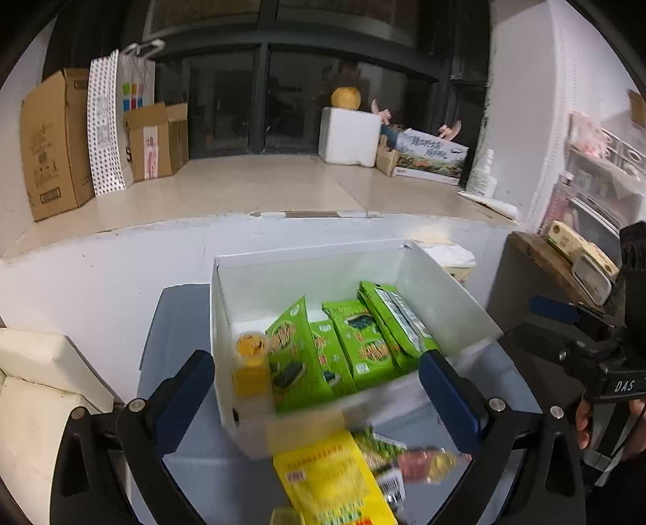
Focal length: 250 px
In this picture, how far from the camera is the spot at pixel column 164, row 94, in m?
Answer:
0.550
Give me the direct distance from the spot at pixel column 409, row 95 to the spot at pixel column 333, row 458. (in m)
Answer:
1.130
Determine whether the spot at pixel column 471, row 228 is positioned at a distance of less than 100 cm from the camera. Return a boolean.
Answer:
True
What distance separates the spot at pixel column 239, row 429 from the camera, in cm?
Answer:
13.4
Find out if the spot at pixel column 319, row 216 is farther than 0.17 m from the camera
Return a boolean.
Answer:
True
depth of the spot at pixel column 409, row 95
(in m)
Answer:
0.747
